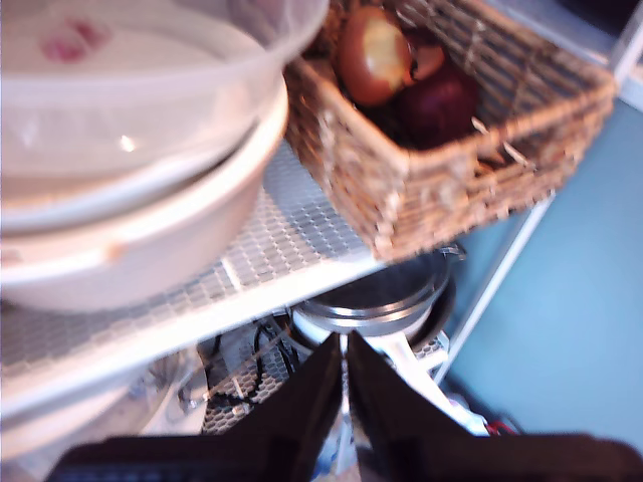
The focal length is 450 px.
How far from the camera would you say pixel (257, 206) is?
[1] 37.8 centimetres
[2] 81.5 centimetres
[1] 37.8 centimetres

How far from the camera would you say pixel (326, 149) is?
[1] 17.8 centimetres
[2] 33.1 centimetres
[2] 33.1 centimetres

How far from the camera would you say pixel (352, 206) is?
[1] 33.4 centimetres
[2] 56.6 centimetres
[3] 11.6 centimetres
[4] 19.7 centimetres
[1] 33.4 centimetres

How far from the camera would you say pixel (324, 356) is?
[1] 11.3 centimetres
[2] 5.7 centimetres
[1] 11.3 centimetres

